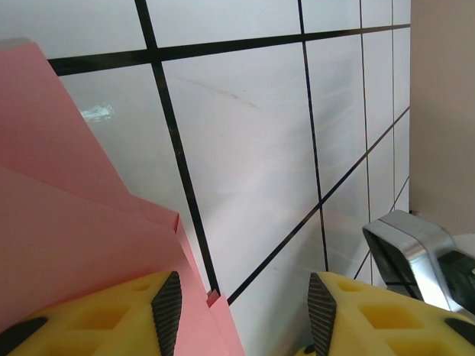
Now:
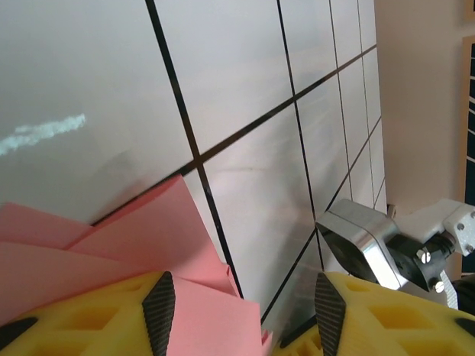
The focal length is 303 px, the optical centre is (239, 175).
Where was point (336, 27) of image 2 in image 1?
out of view
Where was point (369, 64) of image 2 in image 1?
[401, 43]
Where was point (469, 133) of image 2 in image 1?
out of view
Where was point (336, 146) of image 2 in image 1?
[353, 117]
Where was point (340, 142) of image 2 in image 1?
[359, 115]
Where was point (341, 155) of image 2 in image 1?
[359, 130]
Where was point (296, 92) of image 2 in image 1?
[306, 32]
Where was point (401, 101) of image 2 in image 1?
[434, 95]
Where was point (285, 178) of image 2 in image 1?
[283, 128]
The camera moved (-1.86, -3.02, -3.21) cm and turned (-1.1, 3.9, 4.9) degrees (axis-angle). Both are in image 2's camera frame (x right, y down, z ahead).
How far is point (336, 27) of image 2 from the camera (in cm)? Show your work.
Same point in image 1: out of view, so can't triangulate
Estimated depth ≈ 26.4 cm
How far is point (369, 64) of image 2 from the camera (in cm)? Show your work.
Same point in image 1: (401, 43)
Lens distortion: small
Corrected for the turn = (401, 43) rotated by (1.1, -3.9, -4.9) degrees = (365, 28)
Shift in y = 28 − 64 = -36 px
Pixels from centre = 28 − 175 = -147 px
Depth = (focal length × move down − pixels from centre × move ahead) / shift = (303 × (-3.02) − (-147) × (-3.21)) / (-36) = (-915.06 − 471.87) / (-36) = -1386.93 / (-36) = 38.5 cm
